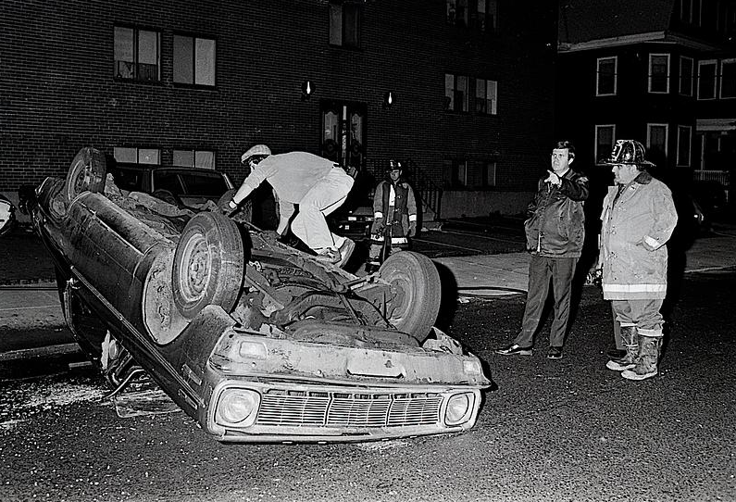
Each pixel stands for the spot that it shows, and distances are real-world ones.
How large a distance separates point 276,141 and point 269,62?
2019mm

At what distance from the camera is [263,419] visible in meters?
3.80

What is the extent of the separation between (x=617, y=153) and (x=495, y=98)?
65.5ft

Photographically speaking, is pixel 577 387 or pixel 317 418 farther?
pixel 577 387

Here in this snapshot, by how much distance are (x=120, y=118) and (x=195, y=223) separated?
14334mm

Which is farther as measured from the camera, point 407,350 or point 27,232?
point 27,232

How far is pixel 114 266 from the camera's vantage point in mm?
5058

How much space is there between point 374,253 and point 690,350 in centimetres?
507

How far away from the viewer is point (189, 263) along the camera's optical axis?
4.51m

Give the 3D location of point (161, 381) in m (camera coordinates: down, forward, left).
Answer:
(0.72, 4.26, 1.14)

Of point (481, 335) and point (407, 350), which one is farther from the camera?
point (481, 335)

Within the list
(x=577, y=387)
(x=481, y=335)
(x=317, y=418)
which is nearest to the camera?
(x=317, y=418)

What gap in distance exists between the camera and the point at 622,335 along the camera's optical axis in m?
6.59

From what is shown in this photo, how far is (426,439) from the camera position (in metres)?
4.79

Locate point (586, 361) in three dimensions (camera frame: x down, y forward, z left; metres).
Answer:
(1.00, 6.97, -1.98)

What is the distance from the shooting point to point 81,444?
447 cm

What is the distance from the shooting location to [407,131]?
23139 mm

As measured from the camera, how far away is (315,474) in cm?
415

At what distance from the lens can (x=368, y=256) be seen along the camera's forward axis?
40.1 ft

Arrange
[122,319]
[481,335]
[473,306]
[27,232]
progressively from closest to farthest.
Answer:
1. [122,319]
2. [481,335]
3. [473,306]
4. [27,232]

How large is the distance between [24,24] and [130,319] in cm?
1395

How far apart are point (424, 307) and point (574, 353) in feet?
9.56

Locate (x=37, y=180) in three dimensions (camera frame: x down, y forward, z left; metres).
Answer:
(-1.53, 16.60, 7.12)
